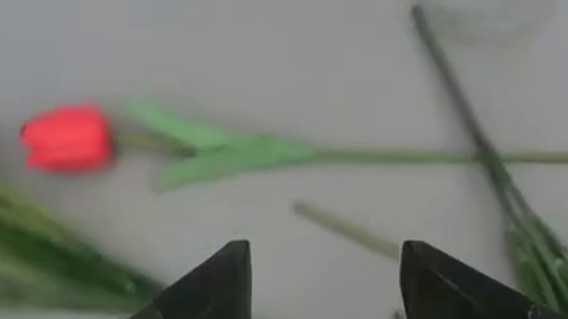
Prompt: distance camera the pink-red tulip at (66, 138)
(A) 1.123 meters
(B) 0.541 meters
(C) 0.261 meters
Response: C

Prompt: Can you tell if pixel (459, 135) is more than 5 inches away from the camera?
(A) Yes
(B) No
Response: A

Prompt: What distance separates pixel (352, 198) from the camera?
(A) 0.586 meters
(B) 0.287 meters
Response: B

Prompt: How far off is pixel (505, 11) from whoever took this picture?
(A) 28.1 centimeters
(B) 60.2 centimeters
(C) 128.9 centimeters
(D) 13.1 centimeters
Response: A

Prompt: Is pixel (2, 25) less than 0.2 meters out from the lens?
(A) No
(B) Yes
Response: A

